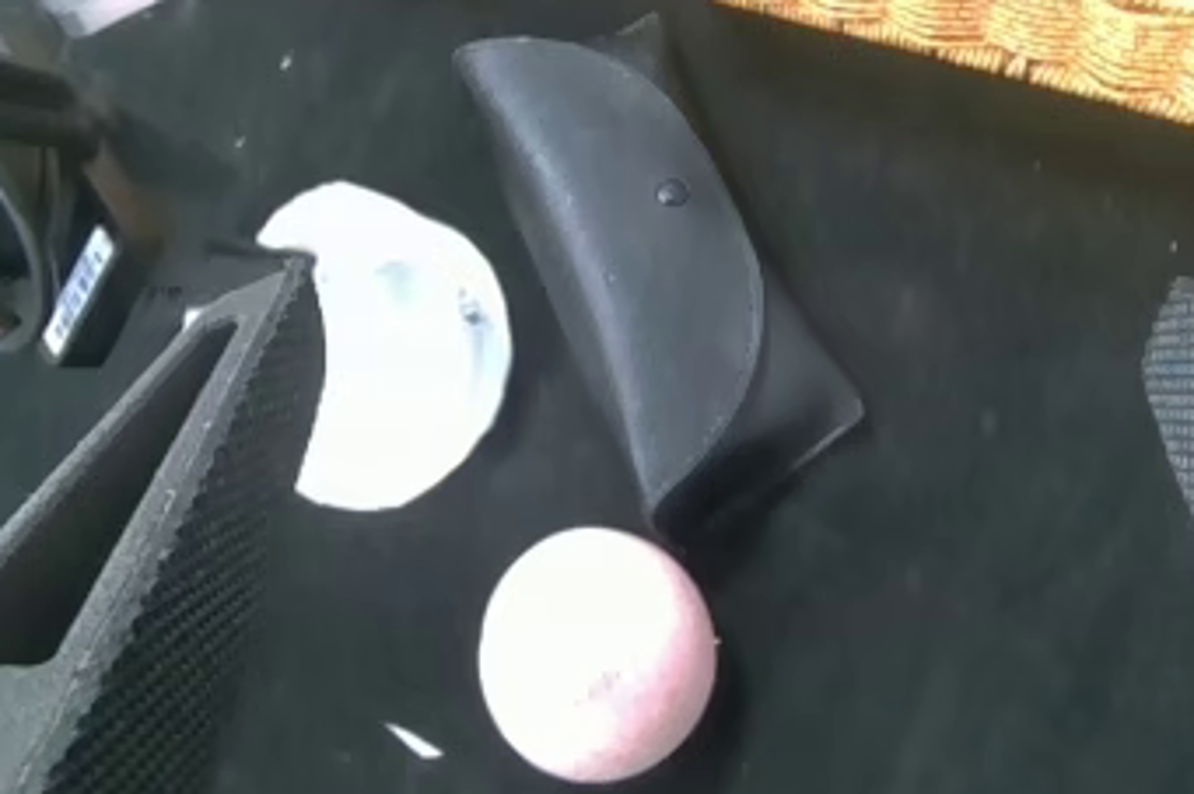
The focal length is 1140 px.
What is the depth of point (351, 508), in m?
0.386
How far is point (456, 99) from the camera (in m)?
0.420
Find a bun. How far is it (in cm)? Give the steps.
Pixel: (600, 652)
Endpoints: (598, 529), (598, 781)
Span in the image = 781 − 529 = 252 px
True span ≈ 6.7 cm
Depth = focal length × true span / span in the image = 1140 × 6.7 / 252 = 30.3 cm
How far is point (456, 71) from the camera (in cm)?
42.3
